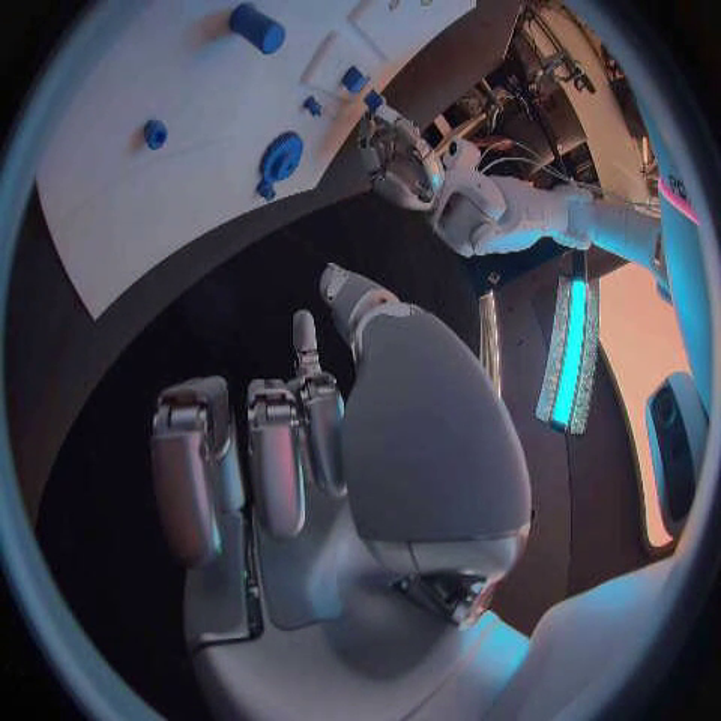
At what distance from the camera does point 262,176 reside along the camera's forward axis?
195 mm

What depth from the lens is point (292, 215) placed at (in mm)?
408

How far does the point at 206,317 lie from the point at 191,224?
14.6 centimetres

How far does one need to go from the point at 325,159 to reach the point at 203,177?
228 millimetres

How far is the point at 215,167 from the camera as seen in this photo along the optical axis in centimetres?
13.0

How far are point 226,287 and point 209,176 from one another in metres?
0.19

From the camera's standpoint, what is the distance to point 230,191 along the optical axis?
0.569 ft

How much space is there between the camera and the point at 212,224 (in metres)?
0.19

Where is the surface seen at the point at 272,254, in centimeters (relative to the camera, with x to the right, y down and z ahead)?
(-17.3, -17.2, 37.3)

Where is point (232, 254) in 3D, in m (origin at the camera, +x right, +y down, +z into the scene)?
(-0.221, -0.148, 0.300)

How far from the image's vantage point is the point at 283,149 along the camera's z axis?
17.3cm

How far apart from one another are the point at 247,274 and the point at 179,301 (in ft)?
0.43

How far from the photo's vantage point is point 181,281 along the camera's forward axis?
0.22 m

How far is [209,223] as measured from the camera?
181 mm

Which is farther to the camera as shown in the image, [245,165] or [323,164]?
[323,164]

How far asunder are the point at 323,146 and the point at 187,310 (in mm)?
296

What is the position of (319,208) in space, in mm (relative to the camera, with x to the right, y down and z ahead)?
(-102, -331, 488)

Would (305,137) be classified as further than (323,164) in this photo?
No

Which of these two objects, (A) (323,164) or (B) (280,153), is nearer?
(B) (280,153)

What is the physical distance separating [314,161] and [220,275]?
221 millimetres

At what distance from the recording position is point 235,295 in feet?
1.02
